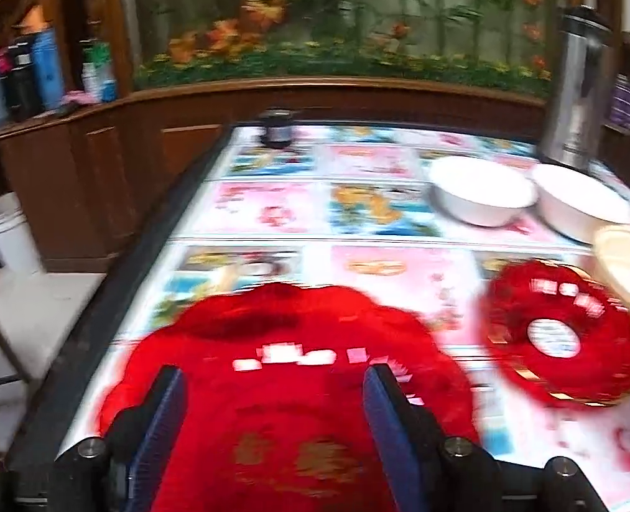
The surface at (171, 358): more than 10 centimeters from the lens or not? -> Yep
